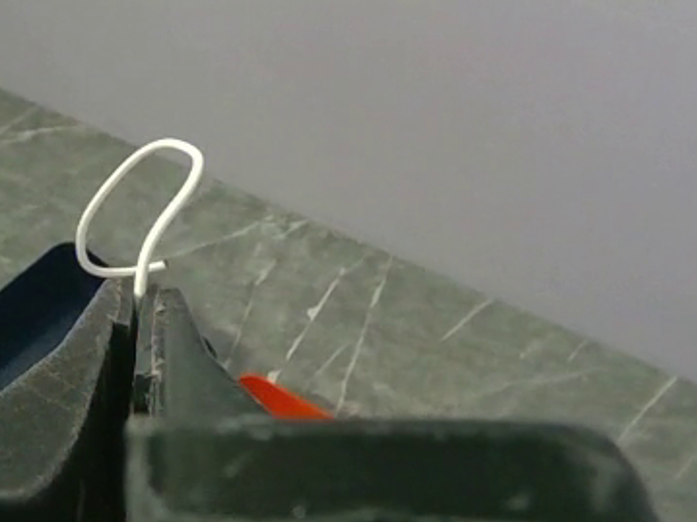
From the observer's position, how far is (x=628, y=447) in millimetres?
699

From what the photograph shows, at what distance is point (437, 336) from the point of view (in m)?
0.744

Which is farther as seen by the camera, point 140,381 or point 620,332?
point 620,332

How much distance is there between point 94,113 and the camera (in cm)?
84.9

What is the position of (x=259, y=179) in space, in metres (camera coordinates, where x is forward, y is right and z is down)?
(0.804, -0.087, -0.078)

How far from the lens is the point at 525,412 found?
708 millimetres

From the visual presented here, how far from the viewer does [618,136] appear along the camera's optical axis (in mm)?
604

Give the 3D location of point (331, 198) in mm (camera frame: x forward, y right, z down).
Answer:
(779, -19, -57)

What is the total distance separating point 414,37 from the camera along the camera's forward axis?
0.613 meters

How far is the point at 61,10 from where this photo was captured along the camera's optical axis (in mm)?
758

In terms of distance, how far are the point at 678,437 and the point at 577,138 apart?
0.252m

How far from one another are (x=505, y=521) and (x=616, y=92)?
582mm

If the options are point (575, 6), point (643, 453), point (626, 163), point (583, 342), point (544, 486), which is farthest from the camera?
point (583, 342)

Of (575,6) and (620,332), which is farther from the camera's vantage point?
(620,332)

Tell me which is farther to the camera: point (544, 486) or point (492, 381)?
point (492, 381)

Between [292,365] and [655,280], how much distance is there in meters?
0.282

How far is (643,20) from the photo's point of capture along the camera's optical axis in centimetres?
53.6

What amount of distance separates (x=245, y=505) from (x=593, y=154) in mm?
621

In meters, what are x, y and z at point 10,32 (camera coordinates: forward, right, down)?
(0.817, -0.350, -0.238)

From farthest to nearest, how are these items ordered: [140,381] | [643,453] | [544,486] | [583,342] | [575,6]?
[583,342]
[643,453]
[575,6]
[140,381]
[544,486]

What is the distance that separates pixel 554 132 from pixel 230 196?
322mm

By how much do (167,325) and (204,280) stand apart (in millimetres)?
646

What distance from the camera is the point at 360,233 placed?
793 millimetres
